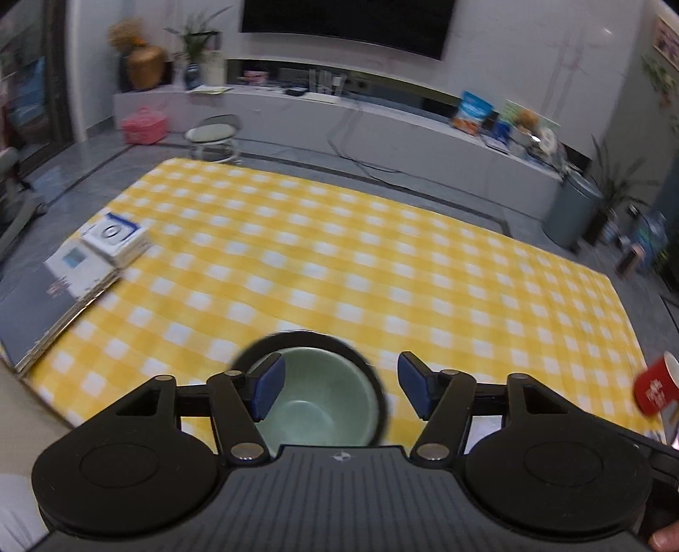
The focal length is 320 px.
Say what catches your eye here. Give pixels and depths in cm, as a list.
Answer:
- green bowl [316,397]: 25.9 cm

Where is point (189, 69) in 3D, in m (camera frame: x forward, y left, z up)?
(1.517, 0.965, 1.376)

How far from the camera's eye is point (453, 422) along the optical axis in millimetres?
71

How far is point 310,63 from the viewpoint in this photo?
5.184 ft

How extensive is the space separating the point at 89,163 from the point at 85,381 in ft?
6.392

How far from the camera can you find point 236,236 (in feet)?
1.554

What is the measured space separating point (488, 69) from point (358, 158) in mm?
975

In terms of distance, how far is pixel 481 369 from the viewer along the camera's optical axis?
0.368 meters

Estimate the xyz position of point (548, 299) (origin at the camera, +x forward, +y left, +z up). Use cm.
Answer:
(49.3, -38.1, -2.8)

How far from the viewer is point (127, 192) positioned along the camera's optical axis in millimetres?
526

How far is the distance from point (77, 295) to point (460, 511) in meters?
0.462

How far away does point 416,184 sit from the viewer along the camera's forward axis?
1.640 m

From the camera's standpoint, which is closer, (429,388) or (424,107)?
(429,388)

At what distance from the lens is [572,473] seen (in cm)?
4.2

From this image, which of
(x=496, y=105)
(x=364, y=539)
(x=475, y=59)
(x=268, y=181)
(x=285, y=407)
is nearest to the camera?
(x=364, y=539)

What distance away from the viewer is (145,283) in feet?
1.242

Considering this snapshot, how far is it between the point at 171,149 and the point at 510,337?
1.937m

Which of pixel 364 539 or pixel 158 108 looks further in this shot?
pixel 158 108
